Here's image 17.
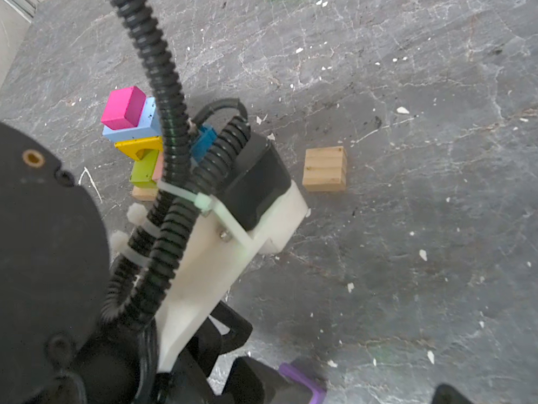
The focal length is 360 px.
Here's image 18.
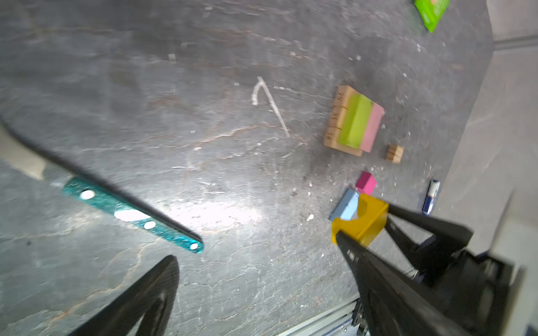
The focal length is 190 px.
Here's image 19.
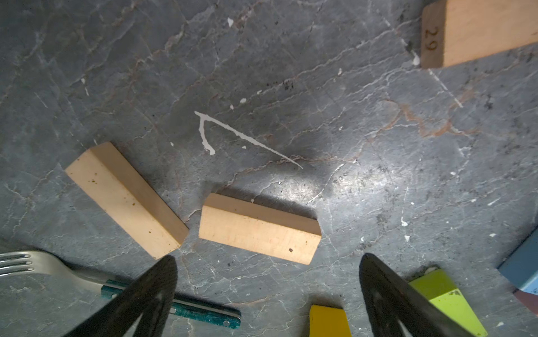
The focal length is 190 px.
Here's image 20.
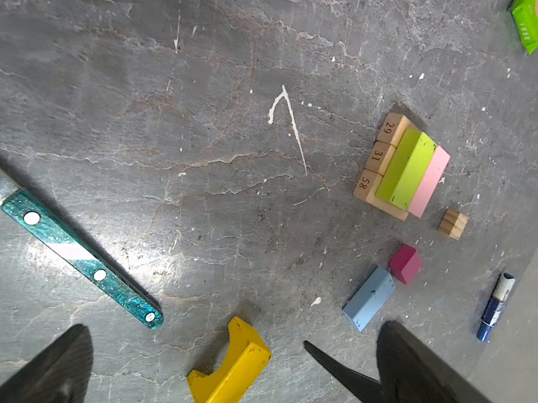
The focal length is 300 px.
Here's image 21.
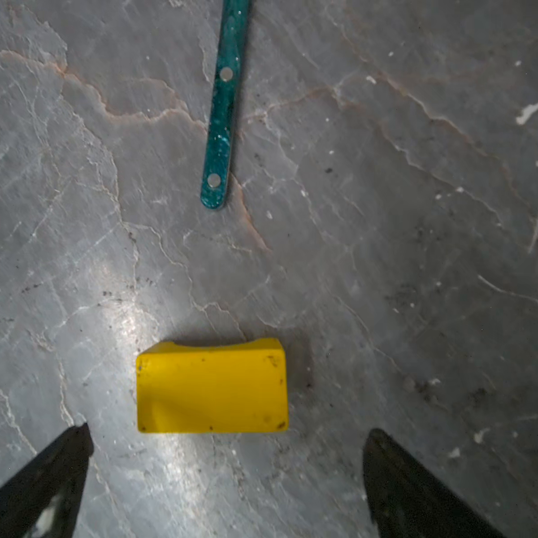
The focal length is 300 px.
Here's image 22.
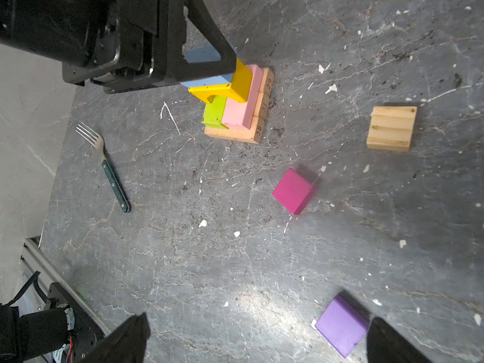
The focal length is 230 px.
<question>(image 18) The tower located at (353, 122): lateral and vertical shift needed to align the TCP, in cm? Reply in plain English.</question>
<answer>Along its own axes, the gripper should go toward the tower located at (353, 122) by 10.8 cm right and 2.1 cm up.</answer>
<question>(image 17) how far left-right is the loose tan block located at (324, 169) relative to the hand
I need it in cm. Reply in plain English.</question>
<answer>I need to move sideways to line up with the loose tan block located at (324, 169), and the move is 5.8 cm right.</answer>
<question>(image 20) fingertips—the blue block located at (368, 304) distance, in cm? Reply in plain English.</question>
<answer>The blue block located at (368, 304) is located 26.6 cm from the end effector's fingertips.</answer>
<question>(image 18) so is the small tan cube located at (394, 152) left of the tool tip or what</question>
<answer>no</answer>
